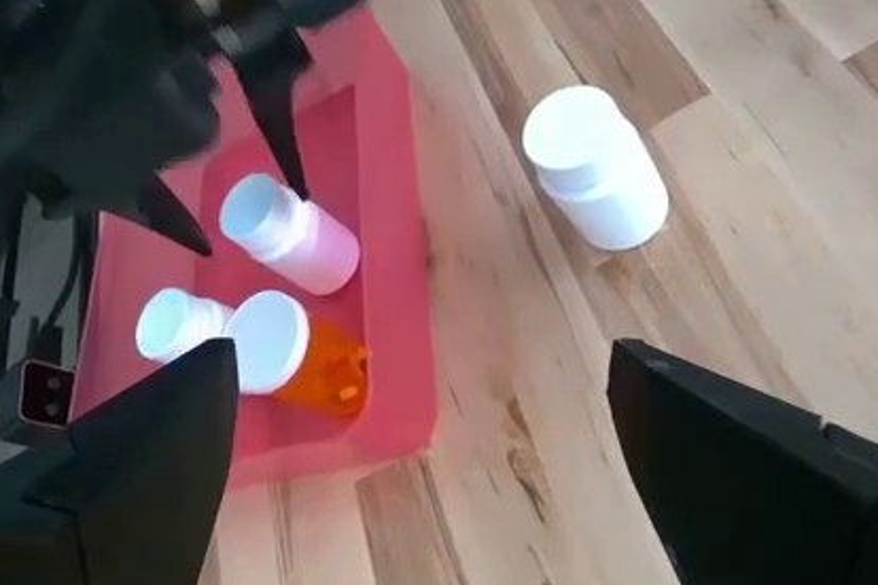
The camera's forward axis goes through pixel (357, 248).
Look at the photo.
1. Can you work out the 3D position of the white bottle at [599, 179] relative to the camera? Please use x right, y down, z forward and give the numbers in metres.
0.084, -0.025, 0.250
